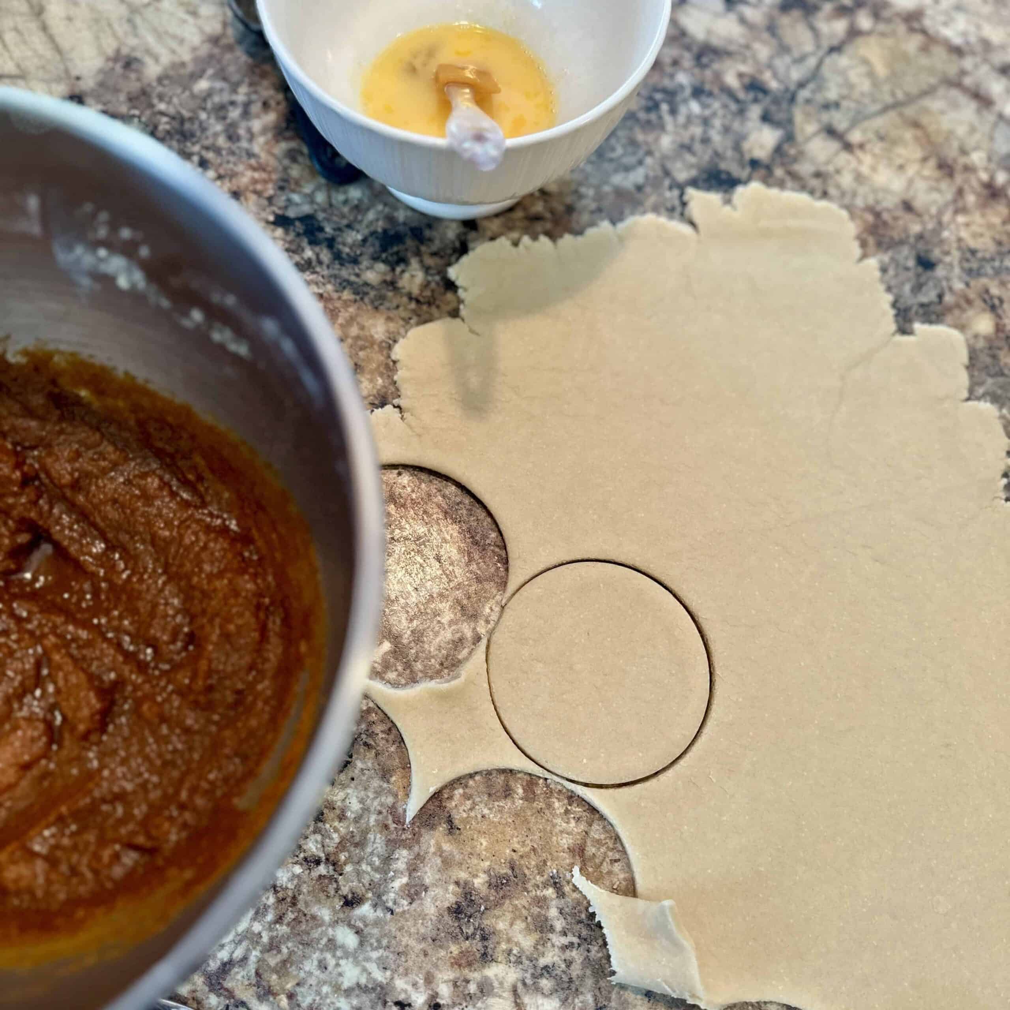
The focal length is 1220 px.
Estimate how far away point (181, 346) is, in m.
0.52
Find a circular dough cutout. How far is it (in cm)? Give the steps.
Position in the image: (599, 673)
Edges: (524, 586), (672, 760)
Span in pixels = √((672 − 524)² + (760 − 586)²) = 228 px
Physical span ≈ 10.6 cm
Distance from the camera = focal length × physical span ÷ span in pixels = 1220 × 10.6 ÷ 228 = 56.7 cm
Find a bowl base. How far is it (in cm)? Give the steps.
Position in the image: (453, 207)
Edges: (386, 188), (513, 206)
Span in pixels = √((513 − 386)² + (206 − 188)²) = 128 px
Physical span ≈ 6.5 cm
Distance from the camera = focal length × physical span ÷ span in pixels = 1220 × 6.5 ÷ 128 = 62.0 cm
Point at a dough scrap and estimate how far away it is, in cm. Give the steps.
Position in the image: (644, 942)
Edges: (574, 868), (704, 1005)
Span in pixels = √((704 − 574)² + (1005 − 868)²) = 189 px
Physical span ≈ 8.3 cm
Distance from the camera = focal length × physical span ÷ span in pixels = 1220 × 8.3 ÷ 189 = 53.6 cm
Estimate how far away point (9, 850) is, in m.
0.49
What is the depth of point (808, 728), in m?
0.57
